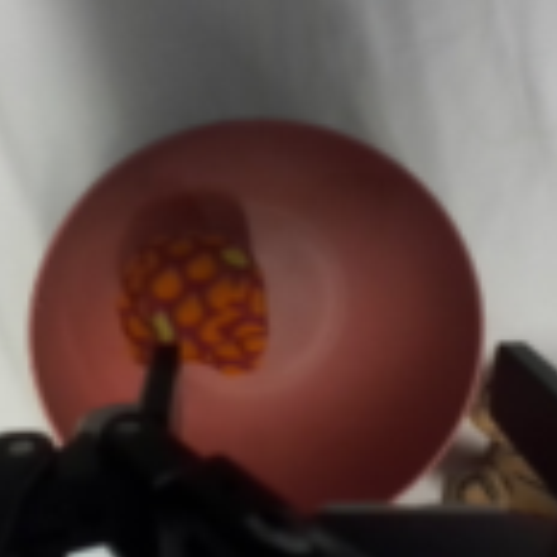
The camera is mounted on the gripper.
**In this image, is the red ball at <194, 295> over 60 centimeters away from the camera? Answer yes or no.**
no

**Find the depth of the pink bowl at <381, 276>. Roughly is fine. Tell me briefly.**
Its depth is about 26 centimeters.

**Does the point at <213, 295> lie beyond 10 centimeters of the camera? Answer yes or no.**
yes

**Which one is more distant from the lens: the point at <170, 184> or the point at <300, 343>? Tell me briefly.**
It's the point at <300, 343>.

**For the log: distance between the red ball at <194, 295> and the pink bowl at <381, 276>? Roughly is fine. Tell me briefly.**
roughly 8 centimeters

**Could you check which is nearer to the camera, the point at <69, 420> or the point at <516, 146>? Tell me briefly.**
The point at <69, 420> sits closer.

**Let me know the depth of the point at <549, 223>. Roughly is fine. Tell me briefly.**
It's 28 centimeters away.

